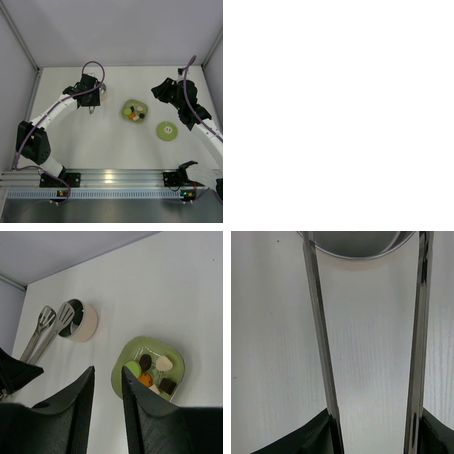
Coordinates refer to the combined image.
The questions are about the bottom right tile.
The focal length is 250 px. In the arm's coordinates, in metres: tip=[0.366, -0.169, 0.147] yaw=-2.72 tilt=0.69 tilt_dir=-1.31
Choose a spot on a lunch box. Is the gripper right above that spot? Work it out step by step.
Lunch box: at (354, 235)
Where the gripper would land: (361, 374)
Gap right in the picture: about -0.005 m
Gap up in the picture: about 0.136 m
Picture right, in the arm's axes = (cos(yaw), sin(yaw)) = (cos(-2.72), sin(-2.72)) = (-0.912, -0.409)
Picture up, in the arm's axes = (-sin(yaw), cos(yaw)) = (0.409, -0.912)
Move = gap right * picture right + gap up * picture up = -0.005 * (-0.912, -0.409) + 0.136 * (0.409, -0.912) = (0.060, -0.122) m
New position = tip + move = (0.366, -0.169) + (0.060, -0.122) = (0.426, -0.291) m
Length of the move = sqrt(0.060^2 + (-0.122)^2) = 0.136 m
Lined up (within 0.02 m)? 0.136 >= 0.02, so no
